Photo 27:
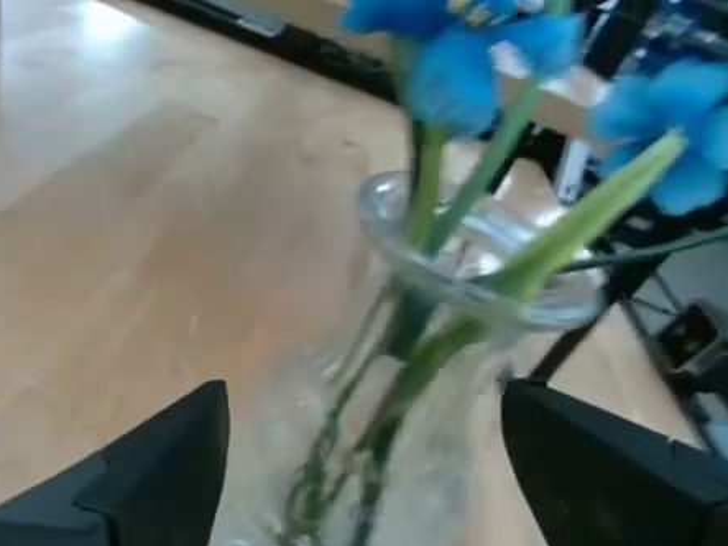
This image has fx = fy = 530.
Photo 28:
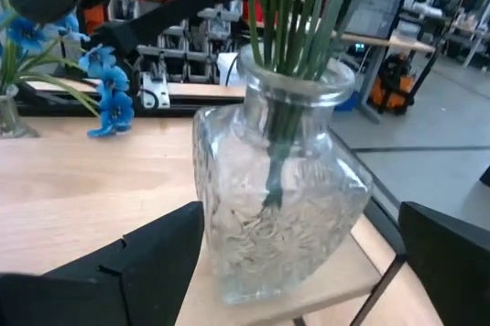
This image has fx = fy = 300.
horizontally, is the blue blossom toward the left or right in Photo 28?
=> Left.
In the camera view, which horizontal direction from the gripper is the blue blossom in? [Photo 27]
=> Right.
